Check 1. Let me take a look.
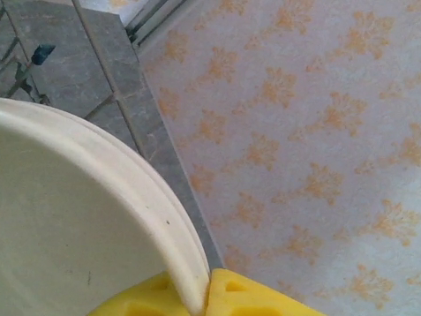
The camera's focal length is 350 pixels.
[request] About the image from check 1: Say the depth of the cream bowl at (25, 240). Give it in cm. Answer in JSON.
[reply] {"answer_cm": 12.1}
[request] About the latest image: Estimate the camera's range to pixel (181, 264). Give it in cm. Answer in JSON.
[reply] {"answer_cm": 6.9}
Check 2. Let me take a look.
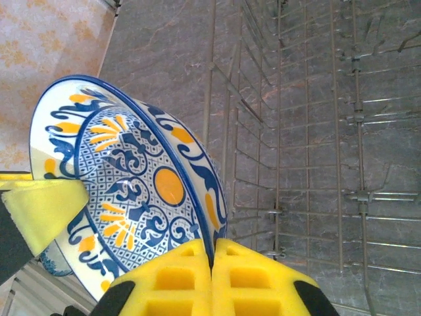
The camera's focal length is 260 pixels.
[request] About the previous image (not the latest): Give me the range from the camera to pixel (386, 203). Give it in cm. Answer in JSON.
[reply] {"answer_cm": 41.4}
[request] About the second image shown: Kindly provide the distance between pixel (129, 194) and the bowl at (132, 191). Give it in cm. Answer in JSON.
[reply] {"answer_cm": 0.3}
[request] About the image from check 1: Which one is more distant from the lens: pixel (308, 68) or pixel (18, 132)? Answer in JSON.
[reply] {"answer": "pixel (308, 68)"}
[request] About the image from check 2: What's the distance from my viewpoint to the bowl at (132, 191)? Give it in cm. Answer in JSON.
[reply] {"answer_cm": 16.0}
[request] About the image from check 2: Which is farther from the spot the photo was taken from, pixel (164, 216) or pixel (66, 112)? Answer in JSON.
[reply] {"answer": "pixel (164, 216)"}
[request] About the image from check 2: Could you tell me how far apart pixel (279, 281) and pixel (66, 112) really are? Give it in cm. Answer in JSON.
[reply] {"answer_cm": 11.8}
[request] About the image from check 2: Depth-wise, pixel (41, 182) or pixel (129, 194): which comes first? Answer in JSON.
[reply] {"answer": "pixel (41, 182)"}
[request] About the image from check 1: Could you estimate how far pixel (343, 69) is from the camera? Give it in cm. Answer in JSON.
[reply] {"answer_cm": 41.5}
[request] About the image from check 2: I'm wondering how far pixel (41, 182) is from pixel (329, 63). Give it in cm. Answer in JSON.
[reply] {"answer_cm": 40.4}
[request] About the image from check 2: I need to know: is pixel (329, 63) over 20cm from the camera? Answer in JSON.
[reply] {"answer": true}
